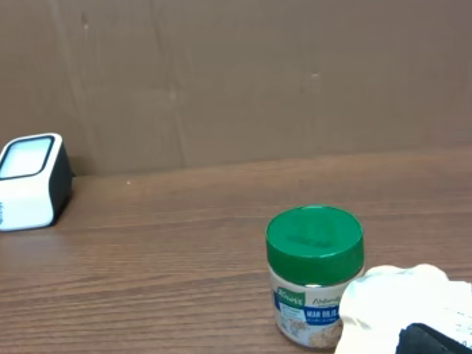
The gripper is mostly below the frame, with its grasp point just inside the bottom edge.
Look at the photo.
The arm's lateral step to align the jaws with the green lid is 8.6 cm to the right.
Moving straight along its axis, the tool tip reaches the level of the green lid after 19.0 cm.
